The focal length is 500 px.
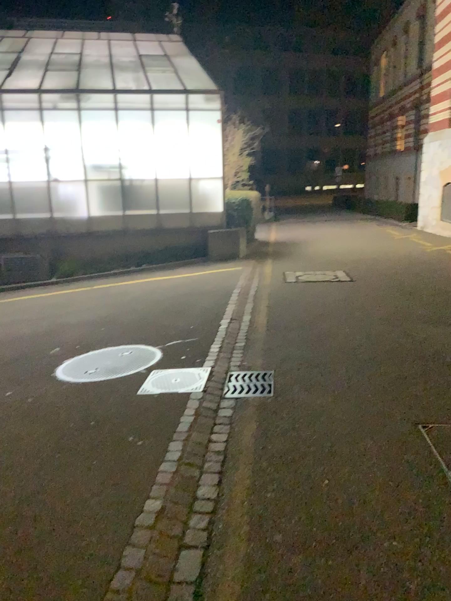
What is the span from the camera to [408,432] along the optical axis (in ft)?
9.99

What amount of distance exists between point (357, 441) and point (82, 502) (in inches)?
62.2

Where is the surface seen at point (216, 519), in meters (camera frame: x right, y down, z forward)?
(-0.04, 1.05, 2.34)

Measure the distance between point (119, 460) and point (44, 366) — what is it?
221 centimetres

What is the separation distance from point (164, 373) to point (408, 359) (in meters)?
2.11

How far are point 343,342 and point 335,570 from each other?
296 cm

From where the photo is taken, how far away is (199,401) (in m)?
3.64

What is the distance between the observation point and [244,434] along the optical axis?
314 centimetres

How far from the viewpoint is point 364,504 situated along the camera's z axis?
94.0 inches

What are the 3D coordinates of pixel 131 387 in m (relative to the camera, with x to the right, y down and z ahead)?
(-0.74, 0.74, 3.98)

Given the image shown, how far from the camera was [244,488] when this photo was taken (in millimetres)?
2562

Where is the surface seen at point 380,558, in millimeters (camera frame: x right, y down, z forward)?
(635, 1079, 2041)

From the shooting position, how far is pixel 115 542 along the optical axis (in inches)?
85.5

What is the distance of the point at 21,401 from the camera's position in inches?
153

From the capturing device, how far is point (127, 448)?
2.98 meters

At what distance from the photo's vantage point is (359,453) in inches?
112

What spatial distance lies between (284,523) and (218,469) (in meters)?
0.57
